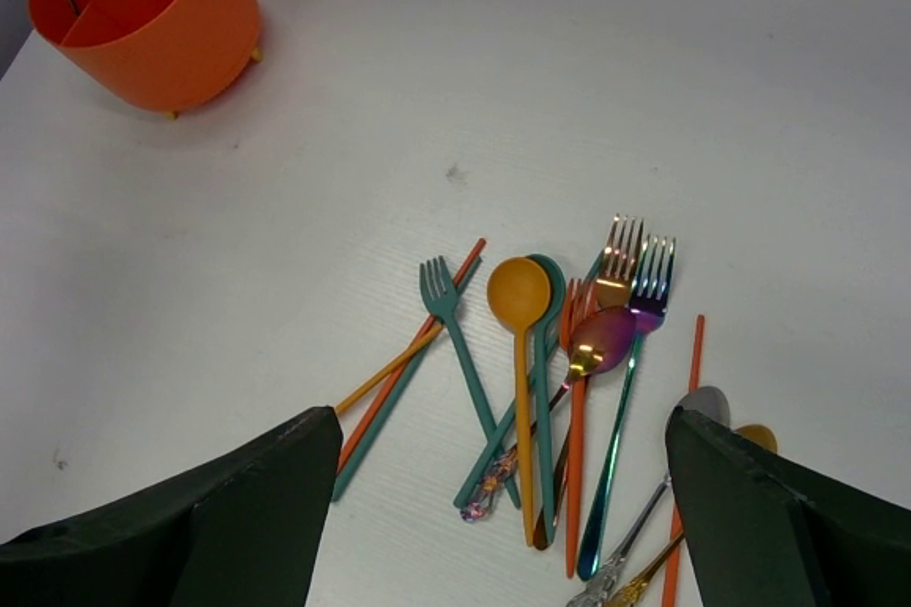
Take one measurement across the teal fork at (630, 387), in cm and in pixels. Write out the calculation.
Actual span ≈ 21.1 cm
Edges: (593, 574), (660, 239)
Span in pixels = √((660 - 593)² + (574 - 239)²) = 342 px
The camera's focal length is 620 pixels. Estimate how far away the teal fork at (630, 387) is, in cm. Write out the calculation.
Distance from the camera = focal length · actual span / span in pixels = 620 · 21.1 / 342 = 38.3 cm
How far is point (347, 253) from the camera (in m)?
0.449
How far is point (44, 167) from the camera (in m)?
0.538
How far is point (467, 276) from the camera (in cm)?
42.2
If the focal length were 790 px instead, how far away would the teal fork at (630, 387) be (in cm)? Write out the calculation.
Distance from the camera = focal length · actual span / span in pixels = 790 · 21.1 / 342 = 48.7 cm
